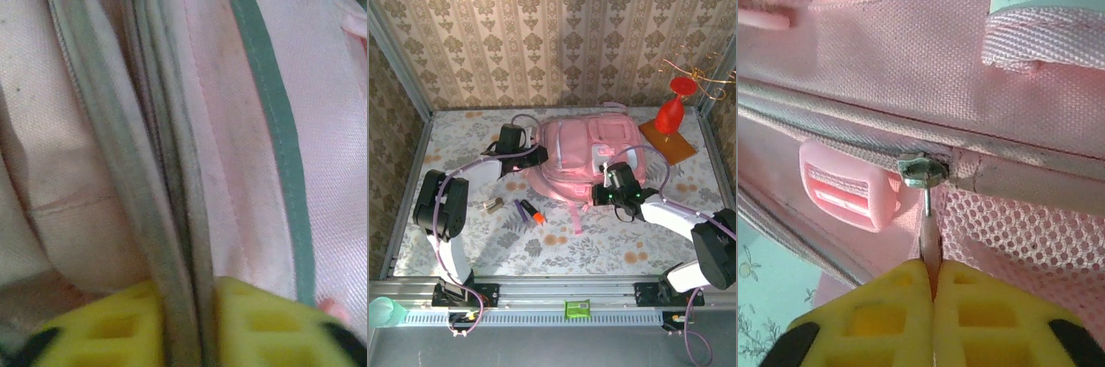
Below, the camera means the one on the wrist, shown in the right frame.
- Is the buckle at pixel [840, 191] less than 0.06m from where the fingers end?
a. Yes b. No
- a
